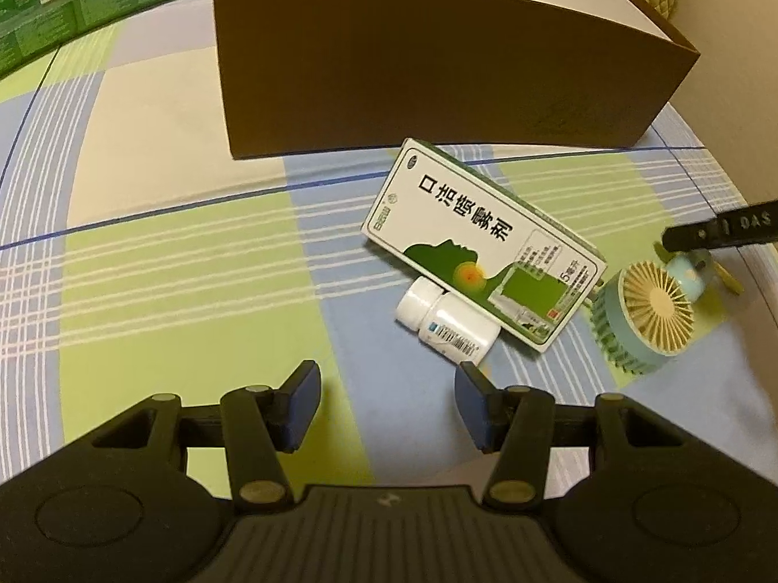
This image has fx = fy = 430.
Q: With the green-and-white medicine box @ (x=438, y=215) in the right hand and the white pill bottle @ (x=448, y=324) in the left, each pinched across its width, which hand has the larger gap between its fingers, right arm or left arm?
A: right arm
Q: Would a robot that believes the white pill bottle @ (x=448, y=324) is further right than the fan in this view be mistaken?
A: yes
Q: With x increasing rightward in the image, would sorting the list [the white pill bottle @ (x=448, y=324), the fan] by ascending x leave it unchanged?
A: yes
